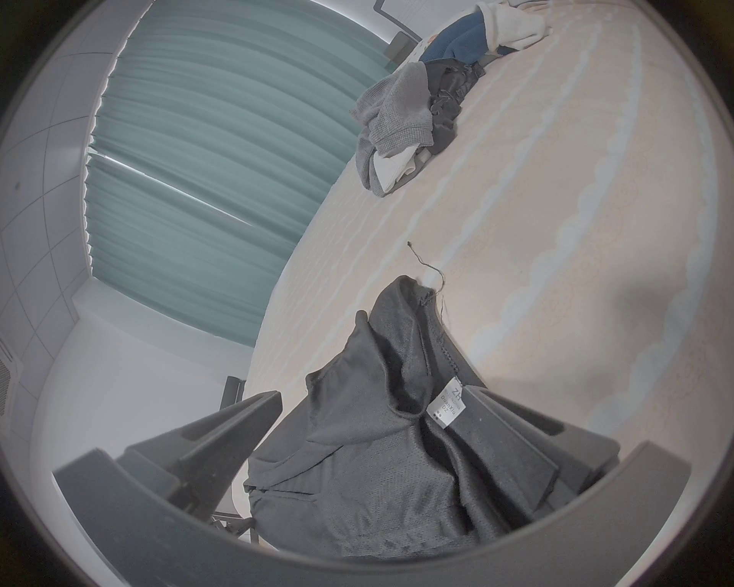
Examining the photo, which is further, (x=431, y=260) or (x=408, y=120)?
(x=408, y=120)

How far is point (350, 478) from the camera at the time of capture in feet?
0.43

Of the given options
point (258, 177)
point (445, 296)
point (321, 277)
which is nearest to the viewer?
point (445, 296)

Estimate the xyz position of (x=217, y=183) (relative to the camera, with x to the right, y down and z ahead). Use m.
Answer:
(-1.147, -0.854, 1.181)

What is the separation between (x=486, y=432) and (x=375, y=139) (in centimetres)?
33.4

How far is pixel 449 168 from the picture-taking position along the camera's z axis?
0.21m

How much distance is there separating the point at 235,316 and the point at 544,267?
2.54 meters

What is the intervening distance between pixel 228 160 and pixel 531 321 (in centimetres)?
180.1

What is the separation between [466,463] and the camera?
80 millimetres

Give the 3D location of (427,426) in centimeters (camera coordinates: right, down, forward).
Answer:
(4.0, 8.6, 11.2)

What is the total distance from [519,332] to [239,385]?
2647 mm

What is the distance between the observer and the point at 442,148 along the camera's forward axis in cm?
23.2

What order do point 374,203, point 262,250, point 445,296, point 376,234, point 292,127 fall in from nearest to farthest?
point 445,296 < point 376,234 < point 374,203 < point 292,127 < point 262,250

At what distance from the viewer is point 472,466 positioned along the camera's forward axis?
7.7 centimetres

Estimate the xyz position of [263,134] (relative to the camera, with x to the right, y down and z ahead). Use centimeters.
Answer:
(-72.1, -111.2, 105.3)

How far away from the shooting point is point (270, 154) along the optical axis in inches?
45.43

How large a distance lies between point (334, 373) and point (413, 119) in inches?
13.39

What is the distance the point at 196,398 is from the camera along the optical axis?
1.60 m

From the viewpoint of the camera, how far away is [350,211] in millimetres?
485

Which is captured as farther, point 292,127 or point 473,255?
point 292,127

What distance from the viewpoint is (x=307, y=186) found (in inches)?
53.17

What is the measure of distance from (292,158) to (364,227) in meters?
1.31
